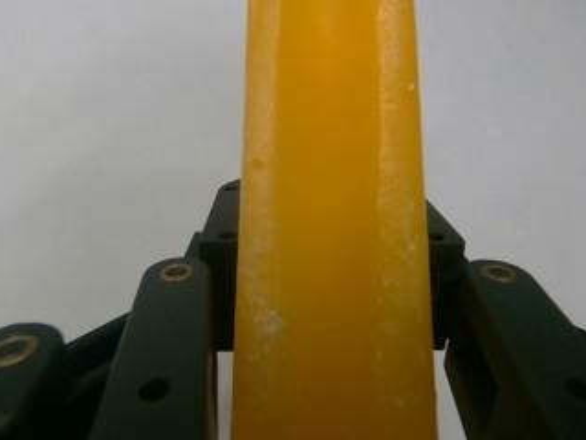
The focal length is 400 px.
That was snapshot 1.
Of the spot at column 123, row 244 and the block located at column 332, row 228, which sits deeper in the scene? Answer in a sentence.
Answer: The spot at column 123, row 244 is more distant.
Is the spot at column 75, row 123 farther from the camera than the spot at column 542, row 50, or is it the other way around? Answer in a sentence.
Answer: My answer is the spot at column 542, row 50.
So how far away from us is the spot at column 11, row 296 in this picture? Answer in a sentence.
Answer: The depth is 16.0 centimetres.
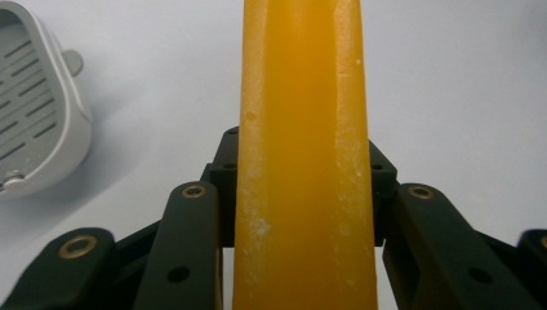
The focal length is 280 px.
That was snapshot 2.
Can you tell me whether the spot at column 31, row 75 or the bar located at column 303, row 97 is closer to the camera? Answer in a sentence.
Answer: The nearer one is the bar located at column 303, row 97.
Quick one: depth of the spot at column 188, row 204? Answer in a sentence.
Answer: That's 7.3 centimetres.
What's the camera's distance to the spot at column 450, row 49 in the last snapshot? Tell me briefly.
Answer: Roughly 26.1 centimetres from the viewpoint.
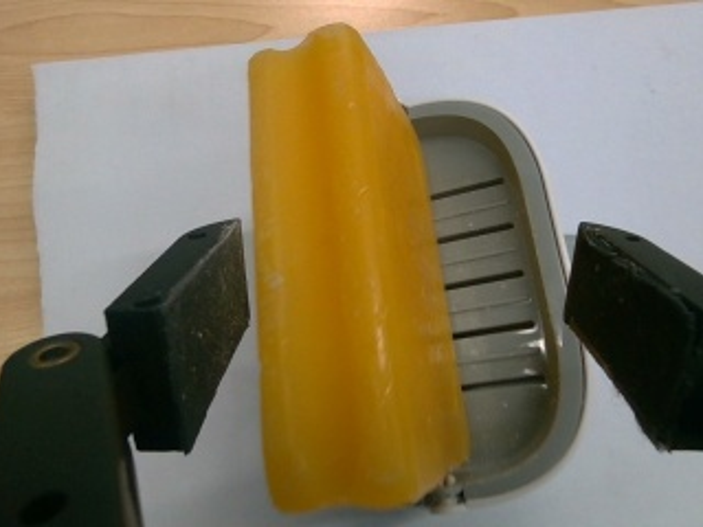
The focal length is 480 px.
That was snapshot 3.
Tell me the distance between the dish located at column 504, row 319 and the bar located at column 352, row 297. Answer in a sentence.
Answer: I get 7.7 centimetres.
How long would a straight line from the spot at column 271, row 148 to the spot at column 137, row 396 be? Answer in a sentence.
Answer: The distance is about 6.2 centimetres.
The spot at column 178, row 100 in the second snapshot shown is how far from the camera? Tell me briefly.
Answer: 22.4 centimetres, roughly.
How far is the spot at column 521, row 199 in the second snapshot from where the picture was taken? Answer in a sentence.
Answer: The camera is 21.8 centimetres from the spot at column 521, row 199 in the second snapshot.
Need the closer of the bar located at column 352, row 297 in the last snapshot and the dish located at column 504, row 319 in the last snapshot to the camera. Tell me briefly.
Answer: Closer: the bar
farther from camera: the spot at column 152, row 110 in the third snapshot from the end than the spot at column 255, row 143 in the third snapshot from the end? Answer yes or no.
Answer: Yes.
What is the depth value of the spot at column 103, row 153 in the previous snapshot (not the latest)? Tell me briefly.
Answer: 20.5 centimetres from the camera.
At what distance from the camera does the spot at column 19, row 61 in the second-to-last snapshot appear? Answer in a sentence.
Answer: The spot at column 19, row 61 in the second-to-last snapshot sits about 18.3 centimetres away.
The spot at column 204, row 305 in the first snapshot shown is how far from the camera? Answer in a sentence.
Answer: It's 6.9 centimetres away.
